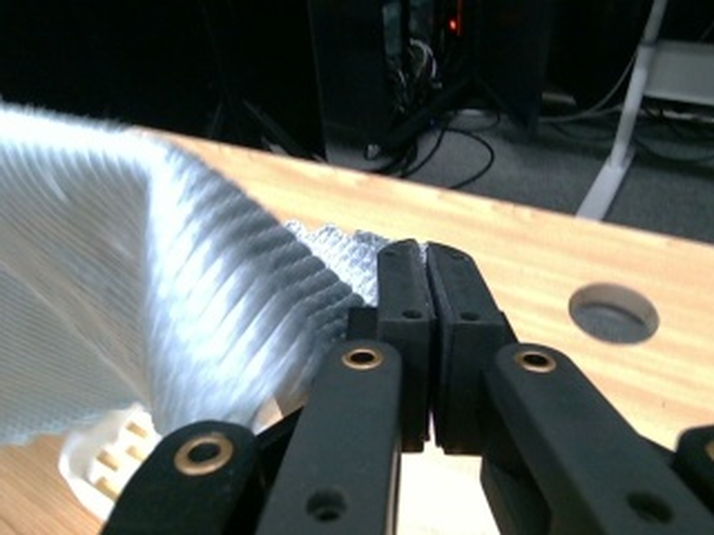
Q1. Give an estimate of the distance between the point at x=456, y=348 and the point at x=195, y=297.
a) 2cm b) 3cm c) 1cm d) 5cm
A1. d) 5cm

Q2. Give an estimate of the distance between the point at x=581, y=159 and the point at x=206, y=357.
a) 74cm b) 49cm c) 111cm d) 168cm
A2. d) 168cm

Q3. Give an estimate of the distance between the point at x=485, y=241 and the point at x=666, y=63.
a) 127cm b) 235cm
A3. a) 127cm

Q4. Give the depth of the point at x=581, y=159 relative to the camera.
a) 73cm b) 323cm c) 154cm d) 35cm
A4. c) 154cm

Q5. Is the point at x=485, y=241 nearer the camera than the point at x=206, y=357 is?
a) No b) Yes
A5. a) No

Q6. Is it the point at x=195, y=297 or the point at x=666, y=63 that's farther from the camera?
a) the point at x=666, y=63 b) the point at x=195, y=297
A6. a) the point at x=666, y=63

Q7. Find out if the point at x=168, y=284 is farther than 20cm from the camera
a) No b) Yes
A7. a) No

